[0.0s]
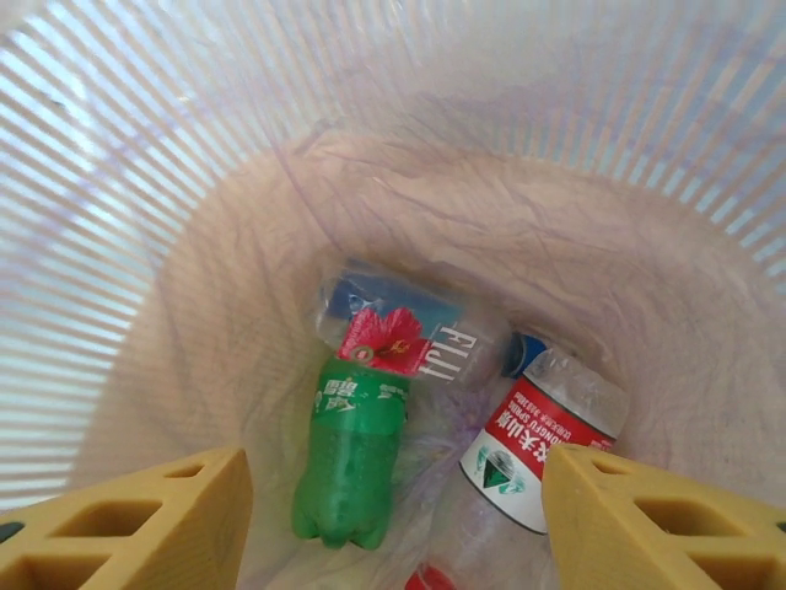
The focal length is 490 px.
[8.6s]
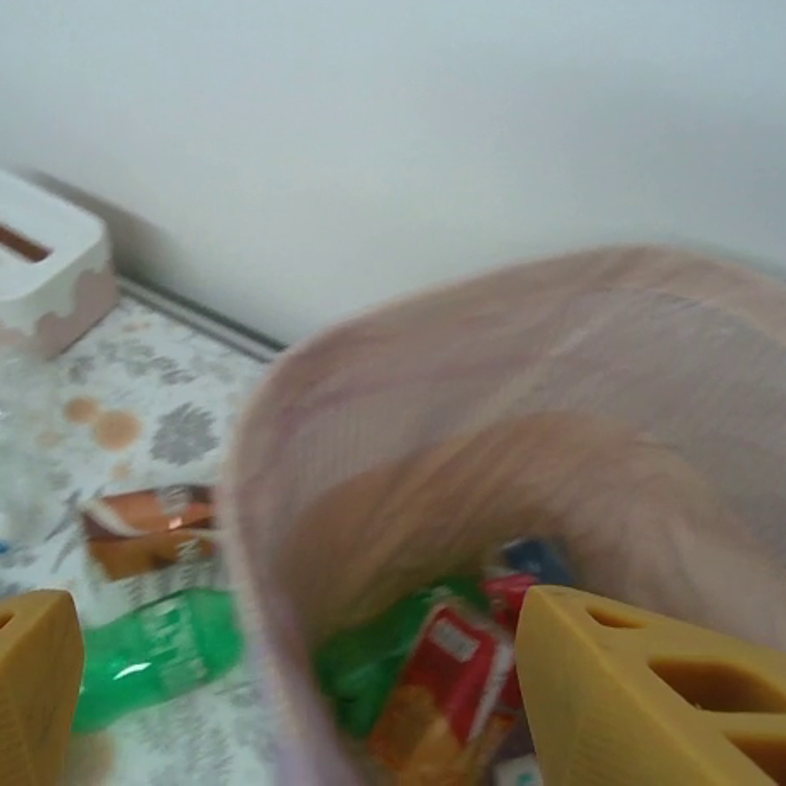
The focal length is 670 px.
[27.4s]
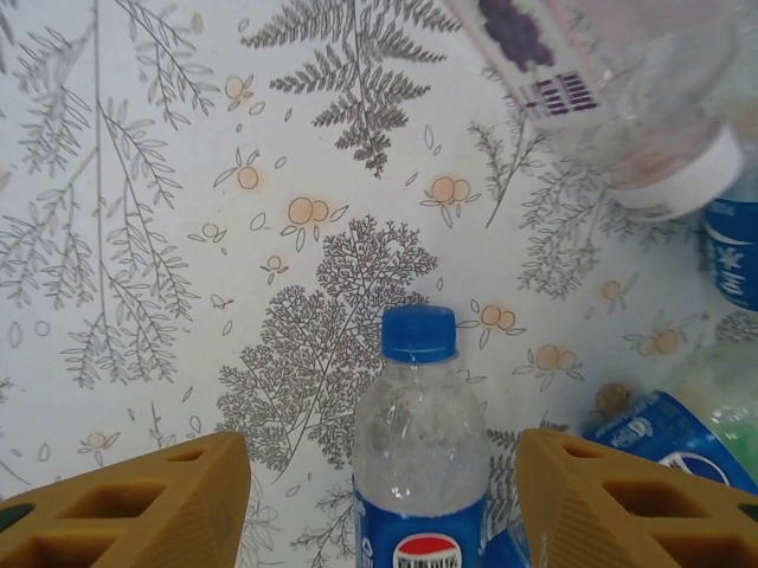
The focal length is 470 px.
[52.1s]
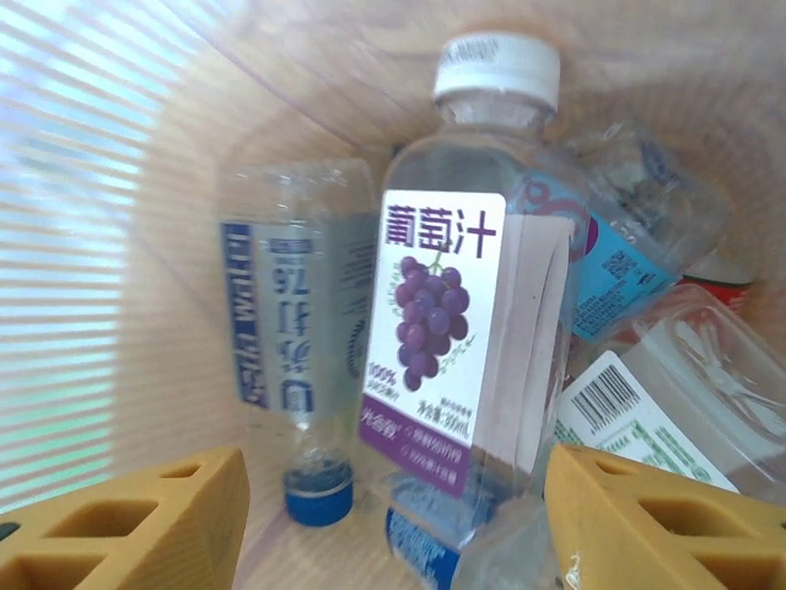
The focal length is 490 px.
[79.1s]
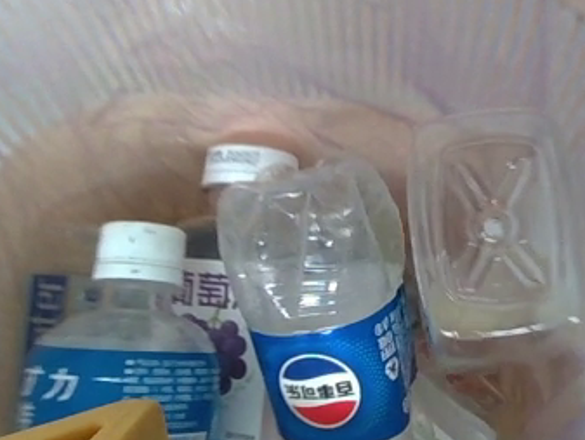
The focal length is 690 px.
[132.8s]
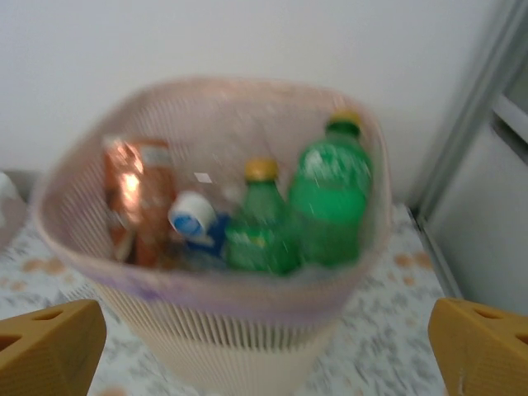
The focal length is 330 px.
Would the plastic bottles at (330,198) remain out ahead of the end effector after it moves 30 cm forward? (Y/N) N.
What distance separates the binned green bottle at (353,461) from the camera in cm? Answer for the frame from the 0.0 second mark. 29.8 cm.
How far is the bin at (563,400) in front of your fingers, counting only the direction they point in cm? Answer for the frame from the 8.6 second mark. 20.7 cm.
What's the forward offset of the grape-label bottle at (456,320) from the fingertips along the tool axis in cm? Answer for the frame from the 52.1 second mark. 5.7 cm.
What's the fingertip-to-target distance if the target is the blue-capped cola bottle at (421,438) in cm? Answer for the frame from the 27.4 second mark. 8.5 cm.
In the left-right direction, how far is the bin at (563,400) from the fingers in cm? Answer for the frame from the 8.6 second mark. Right: 12.6 cm.
